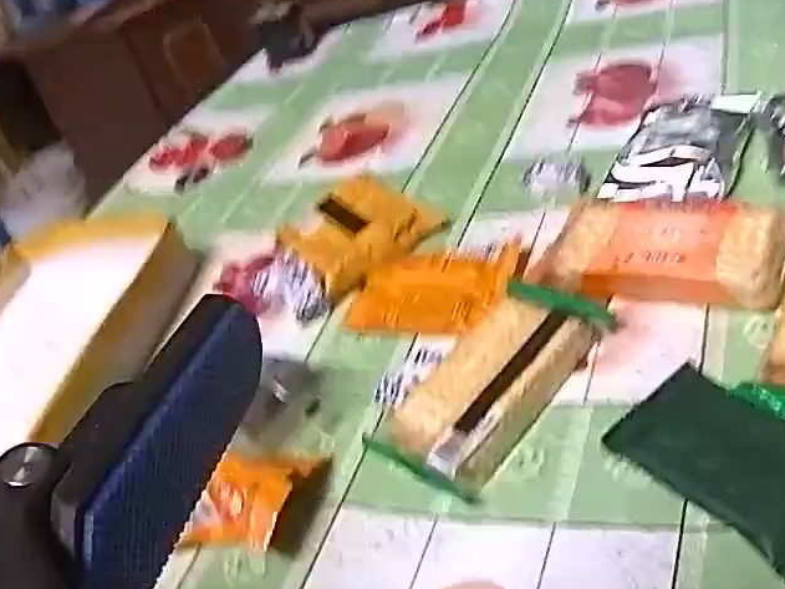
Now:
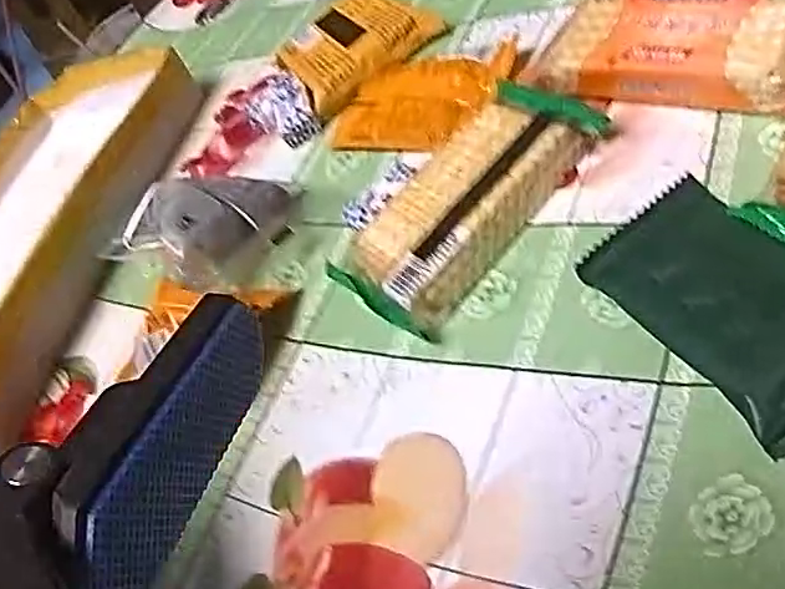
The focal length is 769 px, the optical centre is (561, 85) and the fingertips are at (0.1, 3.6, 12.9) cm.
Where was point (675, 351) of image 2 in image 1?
[692, 501]
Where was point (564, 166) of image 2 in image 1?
[576, 354]
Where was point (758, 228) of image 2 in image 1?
[752, 404]
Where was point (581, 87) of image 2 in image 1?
[584, 285]
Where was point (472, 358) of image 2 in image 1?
[511, 515]
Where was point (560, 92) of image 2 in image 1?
[564, 289]
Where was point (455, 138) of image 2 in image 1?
[477, 329]
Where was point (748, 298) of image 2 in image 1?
[749, 457]
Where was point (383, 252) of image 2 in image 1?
[423, 426]
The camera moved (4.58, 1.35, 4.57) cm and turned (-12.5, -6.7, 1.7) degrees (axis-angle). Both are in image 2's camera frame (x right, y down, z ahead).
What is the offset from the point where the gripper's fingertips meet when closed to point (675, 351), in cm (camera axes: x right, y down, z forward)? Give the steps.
In image 1: (692, 501)
Lens distortion: too large to triangulate
Depth ~ 21.3 cm
Right of the camera ~ 3.3 cm
Down from the camera ~ 7.8 cm
Offset = (right, down, depth) - fingertips = (3.3, 7.8, 21.3) - (0.1, 3.6, 12.9) = (3.2, 4.2, 8.4) cm
Would the fingertips close on that exact spot? no
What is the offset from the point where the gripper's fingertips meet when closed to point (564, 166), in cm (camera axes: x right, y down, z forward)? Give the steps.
In image 1: (576, 354)
Lens distortion: small
Without the rotation = (576, 354) rotated by (12.5, 6.7, -1.7) degrees = (669, 176)
Shift in x = 669 - 564 = 105 px
Pixels from centre = 669 - 561 = 108 px
Depth = (focal length * move right - pixels from centre * move ahead) / shift = (769 * 4.58 - 108 * 4.57) / 105 = (3522.02 - 493.56) / 105 = 3028.46 / 105 = 28.8 cm
Right of the camera = (x - centre x) * depth / focal length = (564 - 561) * 28.8 / 769 = 0.1 cm
Down from the camera = (y - centre y) * depth / focal length = (166 - 85) * 28.8 / 769 = 3.0 cm
Offset = (right, down, depth) - fingertips = (0.1, 3.0, 28.8) - (0.1, 3.6, 12.9) = (0.0, -0.6, 15.9) cm
Would the fingertips close on that exact spot? no
